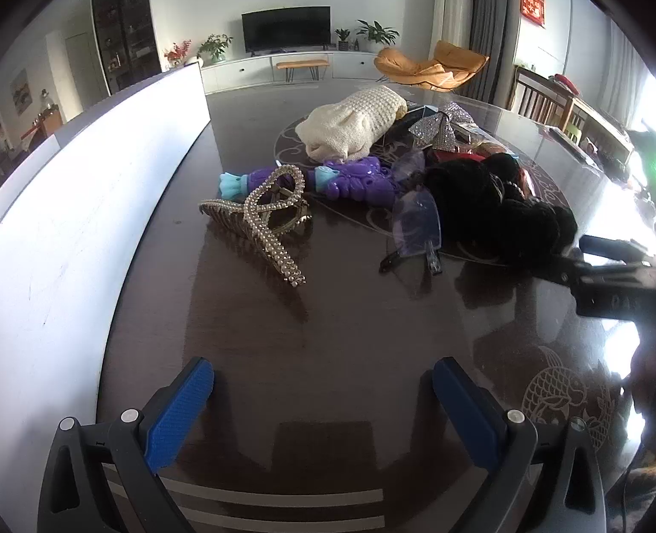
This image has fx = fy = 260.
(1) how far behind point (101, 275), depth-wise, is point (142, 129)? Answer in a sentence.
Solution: I'd say 3.4 cm.
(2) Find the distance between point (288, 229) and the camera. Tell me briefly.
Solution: Somewhere near 15.8 cm.
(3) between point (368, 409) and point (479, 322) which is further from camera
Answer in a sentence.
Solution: Point (479, 322) is further away.
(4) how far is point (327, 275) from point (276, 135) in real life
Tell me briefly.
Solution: Around 20.2 cm.
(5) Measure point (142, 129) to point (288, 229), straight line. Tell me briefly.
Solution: Around 15.5 cm, point to point.
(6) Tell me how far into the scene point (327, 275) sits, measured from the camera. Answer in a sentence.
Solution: I'd estimate 14.5 cm.
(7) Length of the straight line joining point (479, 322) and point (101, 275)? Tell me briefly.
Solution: Looks like 22.7 cm.
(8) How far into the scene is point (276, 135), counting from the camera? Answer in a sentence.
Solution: It's roughly 26.6 cm from the lens.
